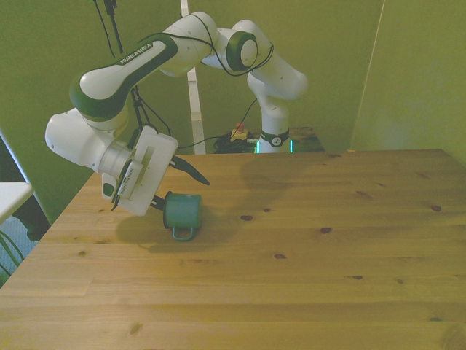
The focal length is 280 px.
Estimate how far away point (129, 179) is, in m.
0.619
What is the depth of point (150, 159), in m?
0.607
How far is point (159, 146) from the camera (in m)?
0.596
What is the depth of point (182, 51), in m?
0.669
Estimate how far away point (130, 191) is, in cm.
63.7
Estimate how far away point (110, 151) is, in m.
0.584
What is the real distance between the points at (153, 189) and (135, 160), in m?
0.076
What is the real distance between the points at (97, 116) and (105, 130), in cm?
8.4
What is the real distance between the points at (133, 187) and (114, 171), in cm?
6.1
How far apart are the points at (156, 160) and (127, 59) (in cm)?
20.9
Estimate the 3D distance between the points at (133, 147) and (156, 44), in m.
0.225
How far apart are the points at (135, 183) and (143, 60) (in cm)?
26.1
